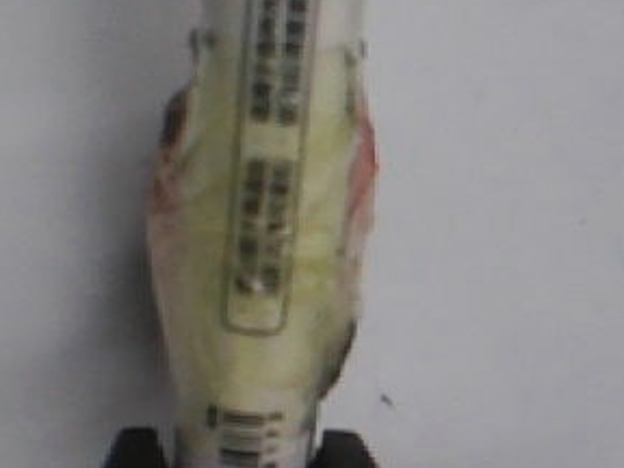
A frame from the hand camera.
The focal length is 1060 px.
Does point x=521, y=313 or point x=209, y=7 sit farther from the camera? In terms of distance to the camera, between point x=521, y=313 and point x=209, y=7 the larger belongs to point x=521, y=313.
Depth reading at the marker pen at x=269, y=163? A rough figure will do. The picture puts the marker pen at x=269, y=163 at a depth of 87 millimeters.
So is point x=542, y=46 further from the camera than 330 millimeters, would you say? no
